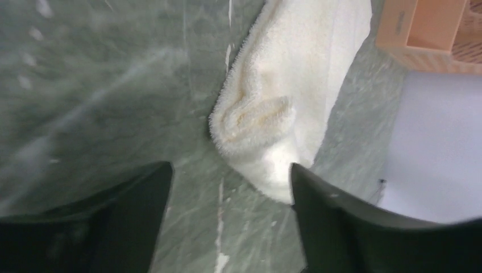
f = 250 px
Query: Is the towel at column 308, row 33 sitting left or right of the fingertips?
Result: Right.
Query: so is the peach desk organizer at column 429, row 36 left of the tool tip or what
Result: No.
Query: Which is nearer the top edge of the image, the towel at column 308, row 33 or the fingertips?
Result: The towel at column 308, row 33.
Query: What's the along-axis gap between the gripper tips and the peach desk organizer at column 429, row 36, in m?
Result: About 0.280 meters.
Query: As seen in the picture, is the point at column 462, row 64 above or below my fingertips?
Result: Above.
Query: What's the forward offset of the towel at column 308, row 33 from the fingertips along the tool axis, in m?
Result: About 0.116 meters.
